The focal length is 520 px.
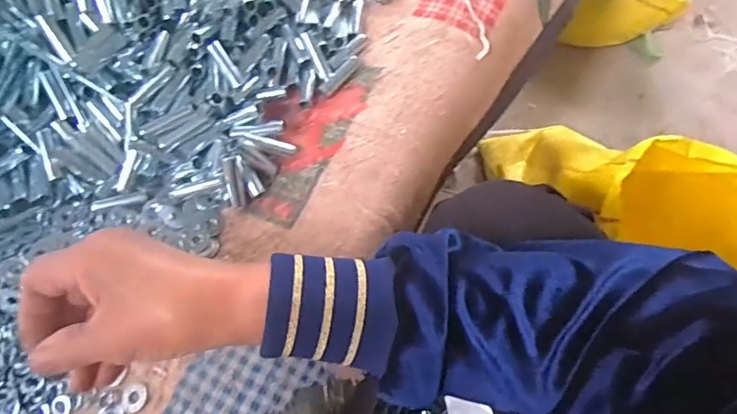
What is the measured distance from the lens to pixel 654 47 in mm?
1120

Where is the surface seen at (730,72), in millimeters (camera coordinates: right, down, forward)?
(695, -262, 1059)

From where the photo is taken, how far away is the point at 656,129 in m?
1.027

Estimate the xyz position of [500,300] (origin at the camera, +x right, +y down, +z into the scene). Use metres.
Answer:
(0.063, 0.045, 0.257)

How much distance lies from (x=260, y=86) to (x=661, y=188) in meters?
0.552

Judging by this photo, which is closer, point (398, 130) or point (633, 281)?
point (633, 281)

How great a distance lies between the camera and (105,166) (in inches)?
16.04

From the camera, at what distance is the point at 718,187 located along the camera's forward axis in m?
0.652

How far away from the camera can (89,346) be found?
0.254 metres

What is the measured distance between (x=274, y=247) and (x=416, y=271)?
0.502 ft

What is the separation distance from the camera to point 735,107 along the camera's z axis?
104.1 cm

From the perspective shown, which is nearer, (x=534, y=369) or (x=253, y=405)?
(x=534, y=369)

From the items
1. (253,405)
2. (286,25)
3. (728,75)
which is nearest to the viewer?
(253,405)

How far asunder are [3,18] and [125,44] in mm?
96

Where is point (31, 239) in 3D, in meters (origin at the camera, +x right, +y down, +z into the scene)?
(-0.259, 0.025, 0.377)

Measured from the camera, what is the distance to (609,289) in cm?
25.6

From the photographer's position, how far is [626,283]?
0.259 m

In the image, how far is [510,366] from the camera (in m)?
0.257

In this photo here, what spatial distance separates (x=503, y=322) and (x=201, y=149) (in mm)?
270

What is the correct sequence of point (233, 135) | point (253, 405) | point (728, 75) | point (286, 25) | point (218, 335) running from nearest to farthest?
point (218, 335) < point (253, 405) < point (233, 135) < point (286, 25) < point (728, 75)

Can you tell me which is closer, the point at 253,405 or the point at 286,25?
the point at 253,405

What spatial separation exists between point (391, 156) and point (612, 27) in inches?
34.56

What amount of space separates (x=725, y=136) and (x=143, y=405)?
3.663 feet
